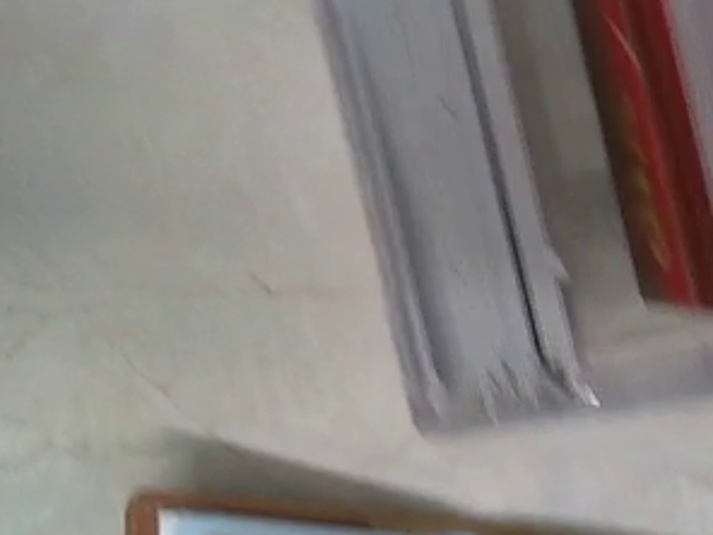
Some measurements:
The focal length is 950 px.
**Would you say the spot at pixel [54, 394] is behind the spot at pixel [605, 533], depth-wise, from the camera's view?
(1) No
(2) Yes**
(2) Yes

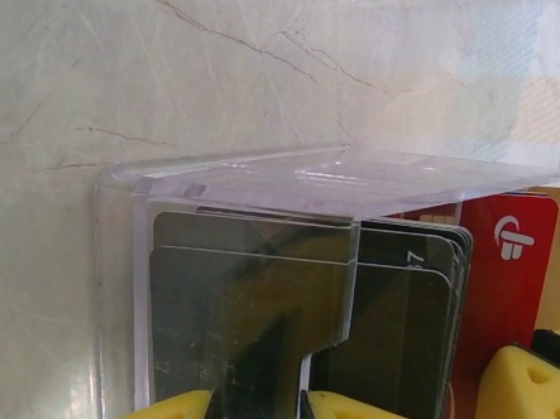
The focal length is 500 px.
**Would you say the spot at pixel [307, 58] is behind the spot at pixel [149, 3], depth-wise, from the camera's view?
(1) No
(2) Yes**
(2) Yes

